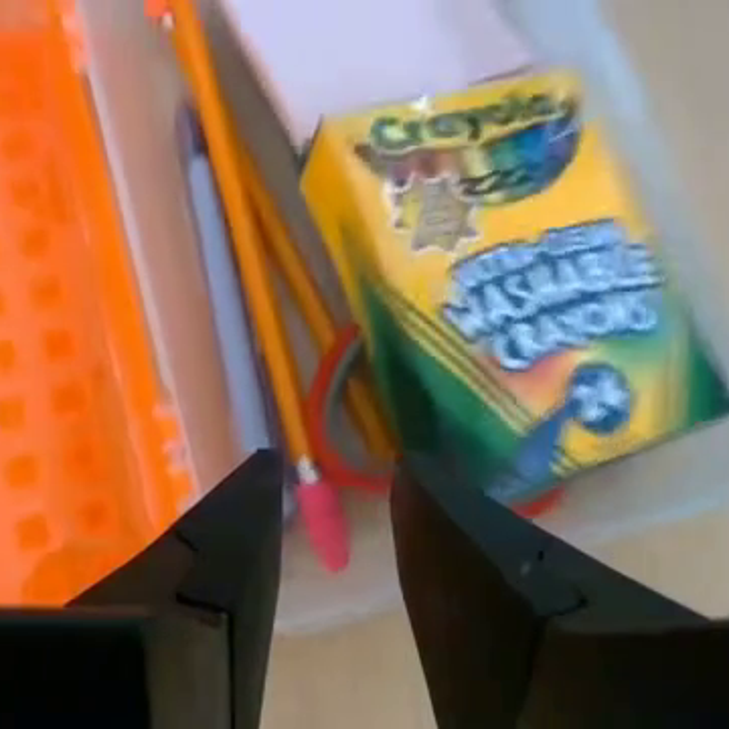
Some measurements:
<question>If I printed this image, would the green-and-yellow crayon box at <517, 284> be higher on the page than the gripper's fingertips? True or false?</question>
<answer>true</answer>
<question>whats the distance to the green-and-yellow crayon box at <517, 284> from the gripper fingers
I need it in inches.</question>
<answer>2.5 inches</answer>
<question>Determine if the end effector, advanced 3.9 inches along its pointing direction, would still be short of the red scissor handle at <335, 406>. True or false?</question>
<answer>false</answer>
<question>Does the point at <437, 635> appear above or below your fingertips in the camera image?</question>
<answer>below</answer>
